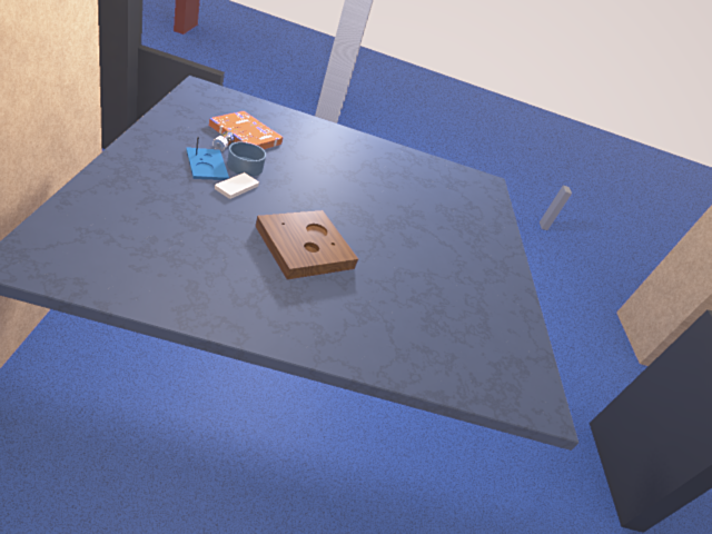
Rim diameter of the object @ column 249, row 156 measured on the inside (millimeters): 86 millimeters
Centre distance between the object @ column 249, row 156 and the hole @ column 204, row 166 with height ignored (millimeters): 109 millimeters
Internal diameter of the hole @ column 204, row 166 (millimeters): 42 millimeters
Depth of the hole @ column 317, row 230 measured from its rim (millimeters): 8 millimeters
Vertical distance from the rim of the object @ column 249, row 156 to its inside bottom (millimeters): 42 millimeters
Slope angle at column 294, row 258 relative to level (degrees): 0°
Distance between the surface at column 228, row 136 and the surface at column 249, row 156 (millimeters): 76 millimeters
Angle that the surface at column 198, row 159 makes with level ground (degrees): 5°
